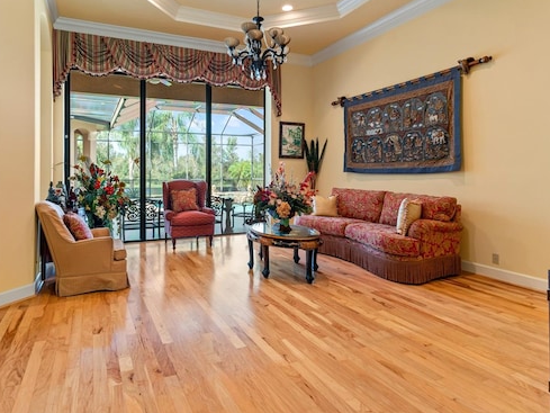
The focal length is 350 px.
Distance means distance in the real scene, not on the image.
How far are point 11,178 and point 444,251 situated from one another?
4.63m

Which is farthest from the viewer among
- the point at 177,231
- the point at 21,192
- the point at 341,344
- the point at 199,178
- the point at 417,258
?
the point at 199,178

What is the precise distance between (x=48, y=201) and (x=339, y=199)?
4110 mm

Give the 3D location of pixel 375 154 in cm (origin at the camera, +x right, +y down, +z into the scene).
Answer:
(156, -83, 571)

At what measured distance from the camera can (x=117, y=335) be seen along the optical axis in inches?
101

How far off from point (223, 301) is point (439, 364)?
183 cm

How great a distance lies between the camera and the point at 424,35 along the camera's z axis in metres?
4.91

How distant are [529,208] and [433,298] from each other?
1.47 m

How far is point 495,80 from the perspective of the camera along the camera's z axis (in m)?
4.19

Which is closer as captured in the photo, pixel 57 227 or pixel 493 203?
pixel 57 227

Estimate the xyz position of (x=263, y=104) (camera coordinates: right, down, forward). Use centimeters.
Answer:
(-25, -207, 706)

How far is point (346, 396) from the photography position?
1971 mm

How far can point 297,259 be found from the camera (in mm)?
4858

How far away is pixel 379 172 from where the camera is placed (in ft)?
18.6

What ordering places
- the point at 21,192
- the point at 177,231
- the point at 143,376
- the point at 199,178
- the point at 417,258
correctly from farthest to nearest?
the point at 199,178, the point at 177,231, the point at 417,258, the point at 21,192, the point at 143,376

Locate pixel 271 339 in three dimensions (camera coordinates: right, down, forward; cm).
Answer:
(-3, 96, 261)

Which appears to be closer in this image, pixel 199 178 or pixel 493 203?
pixel 493 203

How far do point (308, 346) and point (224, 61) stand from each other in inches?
206

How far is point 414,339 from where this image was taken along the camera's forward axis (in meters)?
2.70

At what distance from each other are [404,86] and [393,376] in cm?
418

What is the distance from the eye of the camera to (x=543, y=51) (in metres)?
3.77

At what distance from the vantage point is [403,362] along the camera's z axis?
235 centimetres
